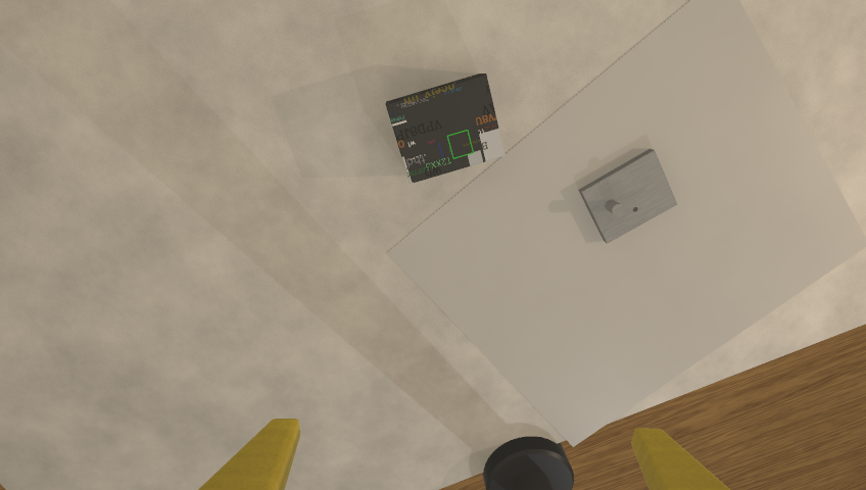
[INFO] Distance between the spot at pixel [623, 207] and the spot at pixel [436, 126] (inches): 6.5
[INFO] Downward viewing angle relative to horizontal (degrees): 70
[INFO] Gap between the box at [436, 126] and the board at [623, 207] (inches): 3.1
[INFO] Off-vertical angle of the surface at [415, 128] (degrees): 90
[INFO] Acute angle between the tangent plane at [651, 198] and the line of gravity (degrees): 90
